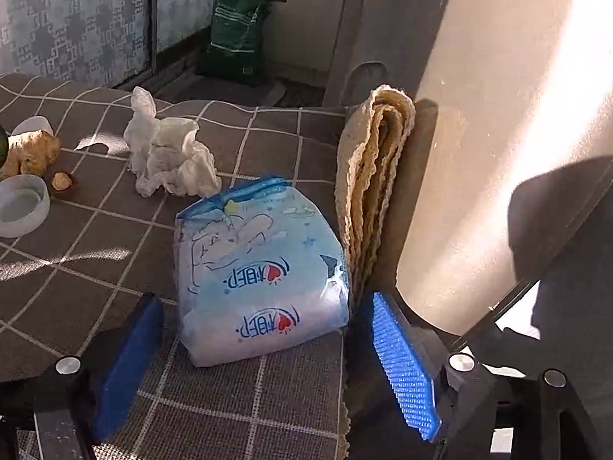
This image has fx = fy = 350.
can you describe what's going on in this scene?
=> a gripper with blue pads is reaching toward a light blue and white plastic pack on a checked cloth surface. a crumpled white tissue and a few small items sit to the left, and a folded tan piece with rough edges stands to the right. behind it all there's a patterned wall and a dark green bag on the floor.
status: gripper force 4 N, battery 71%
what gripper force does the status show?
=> the status shows a gripper force of 4 N.
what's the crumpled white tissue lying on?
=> the checked grey-brown fabric
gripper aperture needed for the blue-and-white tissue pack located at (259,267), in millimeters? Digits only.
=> 55
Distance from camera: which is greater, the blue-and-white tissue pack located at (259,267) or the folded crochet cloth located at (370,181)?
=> folded crochet cloth
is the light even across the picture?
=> no, there are bright sunlit patches on the right and darker shadows elsewhere.
